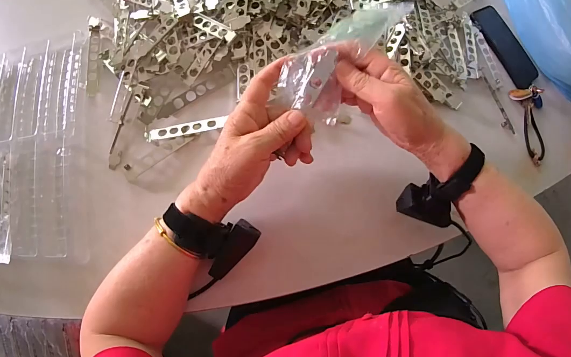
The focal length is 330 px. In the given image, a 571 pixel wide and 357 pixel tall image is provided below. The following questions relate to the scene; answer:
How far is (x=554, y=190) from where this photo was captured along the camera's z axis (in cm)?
116.9

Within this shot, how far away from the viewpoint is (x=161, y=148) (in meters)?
0.397

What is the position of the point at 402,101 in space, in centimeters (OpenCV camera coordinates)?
(10.9, -6.8, 28.8)

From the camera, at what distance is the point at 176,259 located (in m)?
0.318

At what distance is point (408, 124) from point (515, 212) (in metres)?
0.161

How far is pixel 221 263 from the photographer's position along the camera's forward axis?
1.156 feet

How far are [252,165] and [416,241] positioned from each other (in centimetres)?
24.9

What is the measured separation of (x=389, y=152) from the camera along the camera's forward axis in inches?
16.59

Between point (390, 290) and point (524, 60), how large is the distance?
0.467 m

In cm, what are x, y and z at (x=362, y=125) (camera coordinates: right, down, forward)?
(10.2, -6.7, 42.4)

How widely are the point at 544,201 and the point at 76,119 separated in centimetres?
162.5

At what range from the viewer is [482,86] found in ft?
1.459

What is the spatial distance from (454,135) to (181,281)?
31.8cm

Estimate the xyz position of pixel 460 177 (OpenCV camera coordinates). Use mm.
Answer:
(181, 6, 309)

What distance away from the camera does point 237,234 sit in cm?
35.0

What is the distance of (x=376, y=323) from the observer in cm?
29.3

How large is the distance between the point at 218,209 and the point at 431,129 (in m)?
0.224

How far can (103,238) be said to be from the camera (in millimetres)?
372
